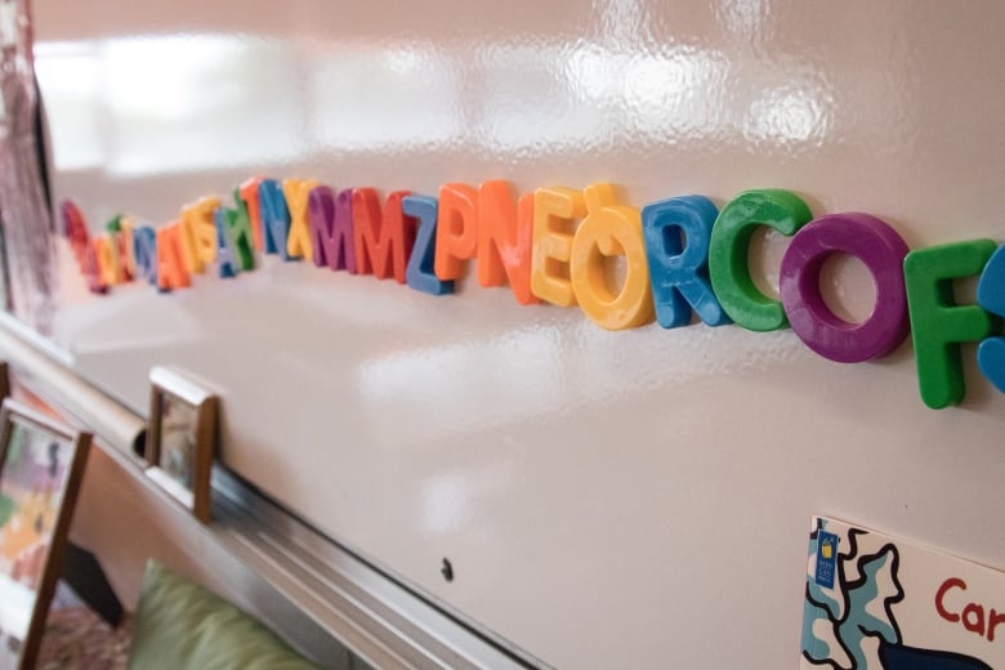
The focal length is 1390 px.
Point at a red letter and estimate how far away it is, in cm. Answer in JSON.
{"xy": [382, 235], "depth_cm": 88.4}
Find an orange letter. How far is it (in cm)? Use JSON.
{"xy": [594, 262], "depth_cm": 72.7}
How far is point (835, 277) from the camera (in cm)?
63.8
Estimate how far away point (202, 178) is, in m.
1.139
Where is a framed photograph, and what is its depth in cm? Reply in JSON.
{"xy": [182, 438], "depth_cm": 121.4}
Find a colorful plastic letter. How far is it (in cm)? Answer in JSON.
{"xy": [943, 316], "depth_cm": 59.1}
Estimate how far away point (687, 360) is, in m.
0.708
